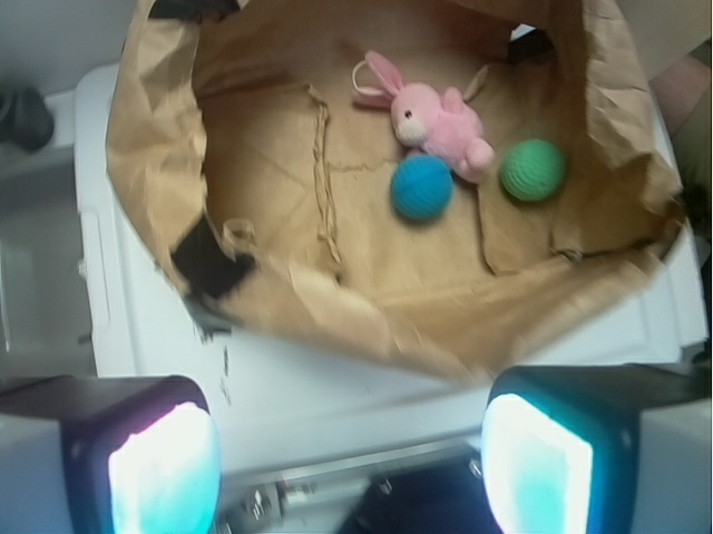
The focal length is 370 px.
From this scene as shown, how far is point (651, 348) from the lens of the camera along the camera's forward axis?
0.819 ft

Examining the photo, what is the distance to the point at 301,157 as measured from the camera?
9.90 inches

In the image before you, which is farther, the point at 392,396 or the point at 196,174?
the point at 392,396

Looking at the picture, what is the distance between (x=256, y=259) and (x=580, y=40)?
0.197 meters

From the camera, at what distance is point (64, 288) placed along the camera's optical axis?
29.0 centimetres

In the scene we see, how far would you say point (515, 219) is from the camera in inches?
9.93

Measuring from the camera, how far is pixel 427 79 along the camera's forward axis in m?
0.260

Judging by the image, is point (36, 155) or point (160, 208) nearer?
point (160, 208)

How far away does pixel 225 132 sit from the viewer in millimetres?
251

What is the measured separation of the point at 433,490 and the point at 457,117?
23.5 cm

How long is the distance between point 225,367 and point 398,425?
0.121 metres

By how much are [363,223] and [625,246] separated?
151 millimetres

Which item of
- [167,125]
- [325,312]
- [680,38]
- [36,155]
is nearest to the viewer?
[325,312]

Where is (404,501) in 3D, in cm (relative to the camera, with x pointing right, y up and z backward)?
(4.1, -14.3, -22.3)

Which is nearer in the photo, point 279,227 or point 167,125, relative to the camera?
point 167,125

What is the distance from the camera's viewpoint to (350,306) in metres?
0.127

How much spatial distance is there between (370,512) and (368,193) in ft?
0.680

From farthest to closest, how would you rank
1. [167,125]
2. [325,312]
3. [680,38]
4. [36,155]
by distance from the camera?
[36,155], [680,38], [167,125], [325,312]

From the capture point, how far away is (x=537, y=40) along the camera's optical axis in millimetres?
239

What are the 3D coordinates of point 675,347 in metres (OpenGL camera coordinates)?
(0.251, -0.056, -0.250)

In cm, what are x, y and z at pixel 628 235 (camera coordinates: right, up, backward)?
(15.1, 1.9, -18.1)

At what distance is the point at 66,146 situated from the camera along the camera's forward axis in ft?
0.852
